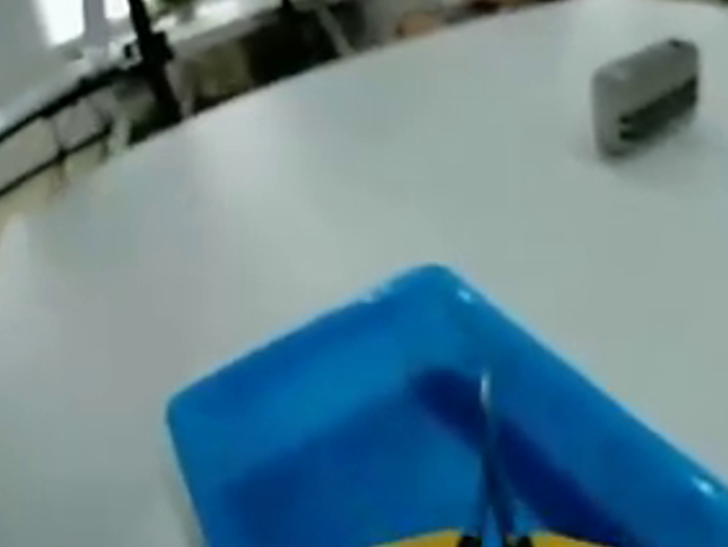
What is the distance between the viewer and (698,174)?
0.323 m

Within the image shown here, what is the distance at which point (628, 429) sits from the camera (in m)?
0.137

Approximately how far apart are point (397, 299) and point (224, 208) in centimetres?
27.1

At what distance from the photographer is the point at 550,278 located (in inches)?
10.90

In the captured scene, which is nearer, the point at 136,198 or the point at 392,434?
the point at 392,434

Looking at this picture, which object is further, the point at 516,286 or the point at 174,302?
the point at 174,302

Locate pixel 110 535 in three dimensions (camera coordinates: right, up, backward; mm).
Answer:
(-122, -115, -211)

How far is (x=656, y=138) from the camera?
37.7cm

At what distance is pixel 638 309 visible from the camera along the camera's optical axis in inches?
9.47

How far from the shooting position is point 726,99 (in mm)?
414

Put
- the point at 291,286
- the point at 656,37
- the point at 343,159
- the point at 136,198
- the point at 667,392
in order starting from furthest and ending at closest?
the point at 656,37 > the point at 136,198 > the point at 343,159 > the point at 291,286 > the point at 667,392

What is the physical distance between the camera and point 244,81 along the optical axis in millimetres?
2580

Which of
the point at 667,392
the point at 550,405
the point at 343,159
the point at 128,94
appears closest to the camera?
the point at 550,405

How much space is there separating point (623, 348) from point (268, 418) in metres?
0.157

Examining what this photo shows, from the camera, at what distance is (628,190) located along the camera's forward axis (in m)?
0.328

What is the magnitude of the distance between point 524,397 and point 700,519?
0.078 m

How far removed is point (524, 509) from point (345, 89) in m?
0.573

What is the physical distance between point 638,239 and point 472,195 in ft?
0.398

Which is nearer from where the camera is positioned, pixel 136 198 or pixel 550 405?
pixel 550 405

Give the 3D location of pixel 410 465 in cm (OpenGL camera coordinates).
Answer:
(1.6, -7.5, -20.5)

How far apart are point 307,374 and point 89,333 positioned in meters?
0.219

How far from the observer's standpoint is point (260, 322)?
12.13 inches

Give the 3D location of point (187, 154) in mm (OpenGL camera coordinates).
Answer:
(-206, 132, -599)
